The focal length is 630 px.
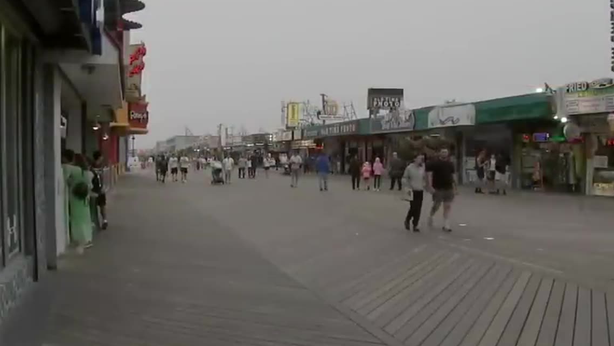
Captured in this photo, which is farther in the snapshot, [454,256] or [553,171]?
[553,171]

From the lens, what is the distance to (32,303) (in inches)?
250

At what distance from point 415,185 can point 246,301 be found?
6.25 meters

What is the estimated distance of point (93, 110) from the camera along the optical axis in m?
17.8

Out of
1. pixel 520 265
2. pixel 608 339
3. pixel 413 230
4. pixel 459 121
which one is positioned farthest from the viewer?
pixel 459 121

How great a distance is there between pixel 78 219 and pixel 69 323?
13.7ft

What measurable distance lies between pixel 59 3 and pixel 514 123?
74.3 feet

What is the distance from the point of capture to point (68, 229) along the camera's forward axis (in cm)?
1014

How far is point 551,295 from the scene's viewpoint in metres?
6.72

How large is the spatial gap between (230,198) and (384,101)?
27833mm

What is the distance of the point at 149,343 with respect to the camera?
5119mm

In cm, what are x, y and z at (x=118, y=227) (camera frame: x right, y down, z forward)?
(-378, 110, 1279)

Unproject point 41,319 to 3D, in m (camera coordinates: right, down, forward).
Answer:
(-2.40, 1.33, 5.77)

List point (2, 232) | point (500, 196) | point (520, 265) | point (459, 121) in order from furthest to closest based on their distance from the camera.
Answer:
1. point (459, 121)
2. point (500, 196)
3. point (520, 265)
4. point (2, 232)

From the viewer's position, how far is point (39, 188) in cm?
758

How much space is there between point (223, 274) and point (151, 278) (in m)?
0.91

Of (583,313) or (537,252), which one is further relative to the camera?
(537,252)

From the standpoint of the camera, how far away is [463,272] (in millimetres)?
7980

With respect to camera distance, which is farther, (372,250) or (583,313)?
(372,250)

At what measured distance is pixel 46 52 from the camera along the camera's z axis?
7.48 metres

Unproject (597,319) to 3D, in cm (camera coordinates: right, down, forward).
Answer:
(264, 134, 575)

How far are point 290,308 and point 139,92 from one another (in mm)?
18187

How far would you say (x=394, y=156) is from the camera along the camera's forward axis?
995 inches
